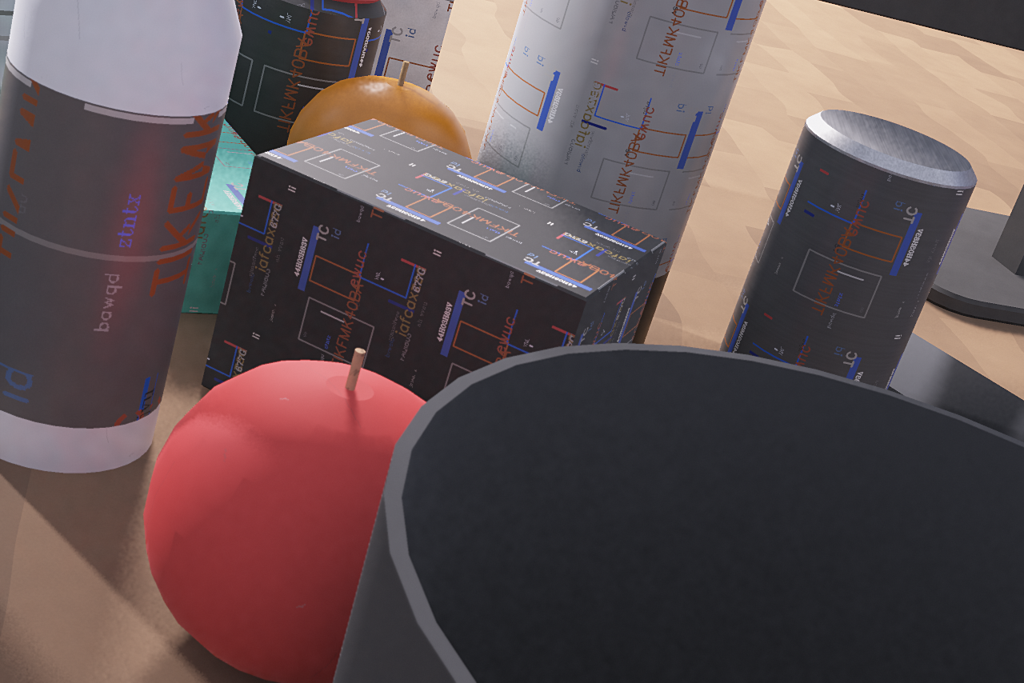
<question>is the box near (417, 264) more distant from the lens than the can near (851, 247)</question>
<answer>no</answer>
<question>Would you say the surface at (30, 121) sits under 90 cm away from the camera?</question>
<answer>yes</answer>
<question>Which is the closer of the two, the surface at (404, 5) or the surface at (959, 69)?</question>
<answer>surface at (404, 5)</answer>
<question>closer to camera: the surface at (417, 465) or the surface at (74, 609)?</question>
<answer>surface at (417, 465)</answer>
<question>Estimate the true distance between the box near (417, 264) and the can near (851, 247). Answer in centimeters. Roughly is fine.</question>
<answer>18</answer>
